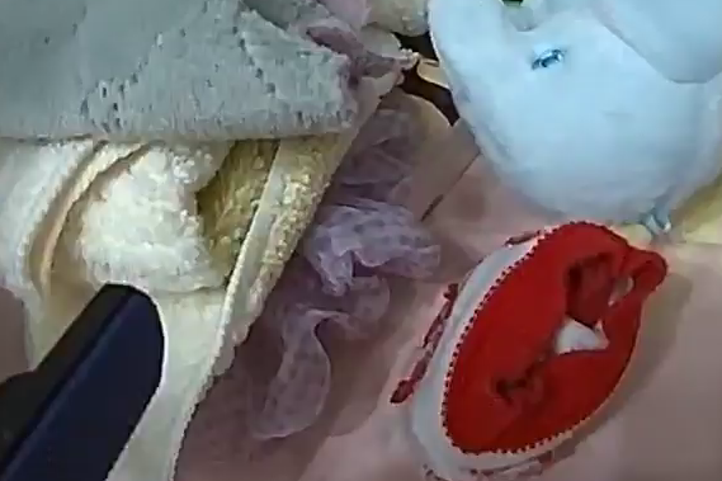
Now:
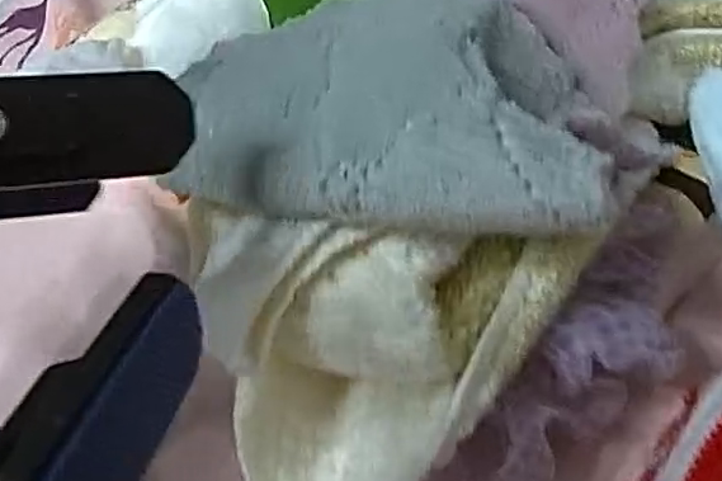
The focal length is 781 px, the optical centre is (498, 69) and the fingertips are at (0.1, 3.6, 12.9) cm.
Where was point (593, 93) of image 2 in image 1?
[333, 5]
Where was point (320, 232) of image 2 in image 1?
[85, 153]
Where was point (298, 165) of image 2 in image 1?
[60, 90]
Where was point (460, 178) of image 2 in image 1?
[209, 87]
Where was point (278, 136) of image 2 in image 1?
[40, 65]
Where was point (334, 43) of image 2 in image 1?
out of view
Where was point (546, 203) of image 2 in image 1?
[289, 104]
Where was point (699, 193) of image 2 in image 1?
[442, 99]
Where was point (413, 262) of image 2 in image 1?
[173, 173]
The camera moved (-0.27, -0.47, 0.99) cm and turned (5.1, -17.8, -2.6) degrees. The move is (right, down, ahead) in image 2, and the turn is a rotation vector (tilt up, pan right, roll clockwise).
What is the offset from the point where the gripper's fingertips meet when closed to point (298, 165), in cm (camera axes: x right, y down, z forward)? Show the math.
Same point in image 1: (60, 90)
Lens distortion: too large to triangulate
Estimated depth ≈ 14.6 cm
Right of the camera = (x - centre x) · depth / focal length = (298 - 498) · 14.6 / 781 = -3.7 cm
Down from the camera = (y - centre y) · depth / focal length = (165 - 69) · 14.6 / 781 = 1.8 cm
Offset = (right, down, depth) - fingertips = (-3.7, 1.8, 14.6) - (0.1, 3.6, 12.9) = (-3.8, -1.8, 1.7) cm
Would closing now pinch that exact spot? no
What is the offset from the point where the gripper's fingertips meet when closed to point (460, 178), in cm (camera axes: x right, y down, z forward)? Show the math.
Same point in image 1: (209, 87)
Lens distortion: small
With the camera's turn undone = (209, 87) rotated by (-5.1, 17.8, 2.6) degrees = (461, 147)
Parallax in y = 147 - 178 = -31 px
Pixels from centre = 147 - 69 = 78 px
Depth = (focal length · move down - pixels from centre · move ahead) / parallax = (781 · (-0.47) - 78 · 0.99) / (-31) = (-367.07 - 77.22) / (-31) = -444.29 / (-31) = 14.3 cm
Right of the camera = (x - centre x) · depth / focal length = (460 - 498) · 14.3 / 781 = -0.7 cm
Down from the camera = (y - centre y) · depth / focal length = (178 - 69) · 14.3 / 781 = 2.0 cm
Offset = (right, down, depth) - fingertips = (-0.7, 2.0, 14.3) - (0.1, 3.6, 12.9) = (-0.8, -1.6, 1.4) cm
Would closing now pinch that exact spot? no
